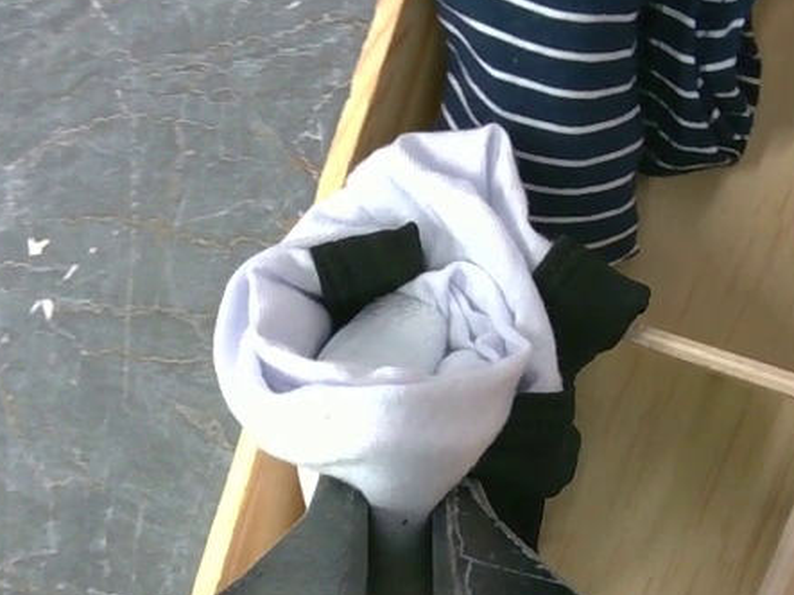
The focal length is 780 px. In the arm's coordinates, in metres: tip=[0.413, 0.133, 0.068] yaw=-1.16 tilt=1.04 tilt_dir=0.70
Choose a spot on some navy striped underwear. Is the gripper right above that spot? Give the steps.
Navy striped underwear: pixel (601, 45)
Spot straight below the gripper: (407, 465)
Error right in the image ≈ 0.038 m
Error up in the image ≈ 0.078 m
Image right, in the arm's axes = (cos(yaw), sin(yaw)) = (cos(-1.16), sin(-1.16)) = (0.399, -0.917)
Image up, in the arm's axes = (-sin(yaw), cos(yaw)) = (0.917, 0.399)
Move = error right × image right + error up × image up = 0.038 × (0.399, -0.917) + 0.078 × (0.917, 0.399) = (0.087, -0.004) m
New position = tip + move = (0.413, 0.133) + (0.087, -0.004) = (0.500, 0.129) m
Length of the move = √(0.087² + (-0.004)²) = 0.087 m
Lined up (within 0.02 m)? 0.087 ≥ 0.02, so no
